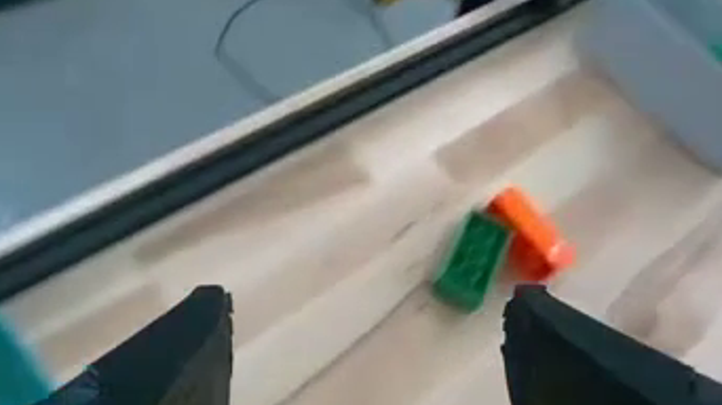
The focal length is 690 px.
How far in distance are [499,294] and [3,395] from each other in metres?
0.306

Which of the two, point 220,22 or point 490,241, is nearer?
point 490,241

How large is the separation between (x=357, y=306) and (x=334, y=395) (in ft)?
0.195

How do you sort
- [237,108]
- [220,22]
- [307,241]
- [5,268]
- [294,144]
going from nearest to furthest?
[5,268] → [307,241] → [294,144] → [237,108] → [220,22]

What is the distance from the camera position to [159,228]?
423mm

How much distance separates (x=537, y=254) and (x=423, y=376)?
0.115 m

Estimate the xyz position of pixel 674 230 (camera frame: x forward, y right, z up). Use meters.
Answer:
(0.545, 0.240, -0.022)

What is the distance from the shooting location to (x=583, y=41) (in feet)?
2.050

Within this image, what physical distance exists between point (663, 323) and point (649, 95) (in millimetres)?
207

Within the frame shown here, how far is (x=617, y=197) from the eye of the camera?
547mm

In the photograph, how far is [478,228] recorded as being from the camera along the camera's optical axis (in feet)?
1.536

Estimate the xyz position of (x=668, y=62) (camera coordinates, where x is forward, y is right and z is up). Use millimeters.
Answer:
(570, 247, 114)

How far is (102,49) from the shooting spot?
1556 mm

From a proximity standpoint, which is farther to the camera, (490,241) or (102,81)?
(102,81)

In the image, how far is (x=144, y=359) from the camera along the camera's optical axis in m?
0.076

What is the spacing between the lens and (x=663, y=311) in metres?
0.499

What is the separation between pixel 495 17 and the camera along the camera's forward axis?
1.994 feet

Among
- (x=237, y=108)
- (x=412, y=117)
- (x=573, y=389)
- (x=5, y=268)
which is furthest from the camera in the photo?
(x=237, y=108)

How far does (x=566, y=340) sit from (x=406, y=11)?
191.0 centimetres

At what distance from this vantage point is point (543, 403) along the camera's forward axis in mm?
92

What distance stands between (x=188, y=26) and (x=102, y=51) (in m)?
0.227

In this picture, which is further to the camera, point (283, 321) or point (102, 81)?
point (102, 81)

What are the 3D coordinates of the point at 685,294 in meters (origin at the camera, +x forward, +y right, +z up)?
(0.513, 0.233, -0.066)
